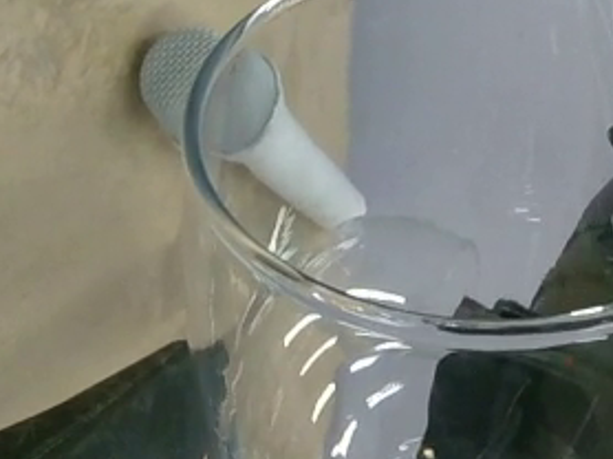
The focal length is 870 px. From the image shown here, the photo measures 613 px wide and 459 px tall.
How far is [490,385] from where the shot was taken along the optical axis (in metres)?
0.095

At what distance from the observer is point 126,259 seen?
1.253ft

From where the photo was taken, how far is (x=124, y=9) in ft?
1.135

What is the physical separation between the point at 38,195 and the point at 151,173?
2.48 inches

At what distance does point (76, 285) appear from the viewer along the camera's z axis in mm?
359

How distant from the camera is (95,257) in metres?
0.364

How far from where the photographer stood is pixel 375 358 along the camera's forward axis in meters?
0.097

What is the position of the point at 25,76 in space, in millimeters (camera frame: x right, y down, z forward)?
(-92, -51, 312)

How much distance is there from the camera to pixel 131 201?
376 mm

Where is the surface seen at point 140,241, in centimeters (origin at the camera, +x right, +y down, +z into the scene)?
(-6.9, 0.5, 38.7)

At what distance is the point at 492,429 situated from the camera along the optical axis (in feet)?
0.320

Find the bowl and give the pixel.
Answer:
[486, 310]
